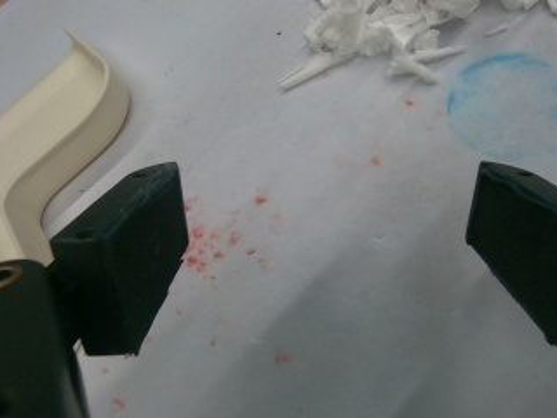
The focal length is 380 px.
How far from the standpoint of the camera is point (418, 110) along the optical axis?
140 mm

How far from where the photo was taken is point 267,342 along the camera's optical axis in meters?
0.120

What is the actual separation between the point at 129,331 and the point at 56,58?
24.6cm

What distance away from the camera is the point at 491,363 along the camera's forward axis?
3.77 inches

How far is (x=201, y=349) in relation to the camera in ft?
0.417

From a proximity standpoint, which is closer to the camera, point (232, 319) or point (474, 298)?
point (474, 298)

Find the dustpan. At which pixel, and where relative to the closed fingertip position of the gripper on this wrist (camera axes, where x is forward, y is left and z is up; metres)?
(25, 148), offset (0.109, 0.150, 0.028)

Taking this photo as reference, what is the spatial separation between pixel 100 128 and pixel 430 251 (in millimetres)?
157

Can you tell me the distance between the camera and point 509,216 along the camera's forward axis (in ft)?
0.257

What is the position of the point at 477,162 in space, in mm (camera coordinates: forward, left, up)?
(123, -67, 16)

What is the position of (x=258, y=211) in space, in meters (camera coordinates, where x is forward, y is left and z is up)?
(0.145, 0.007, -0.001)

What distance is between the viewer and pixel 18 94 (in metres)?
0.252

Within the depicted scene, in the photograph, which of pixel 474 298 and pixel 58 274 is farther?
pixel 474 298

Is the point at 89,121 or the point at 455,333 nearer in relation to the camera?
the point at 455,333

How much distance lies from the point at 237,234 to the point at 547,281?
10.0 cm

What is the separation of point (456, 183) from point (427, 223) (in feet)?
0.058

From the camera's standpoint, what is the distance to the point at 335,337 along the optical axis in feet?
0.372

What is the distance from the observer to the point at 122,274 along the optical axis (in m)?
0.078
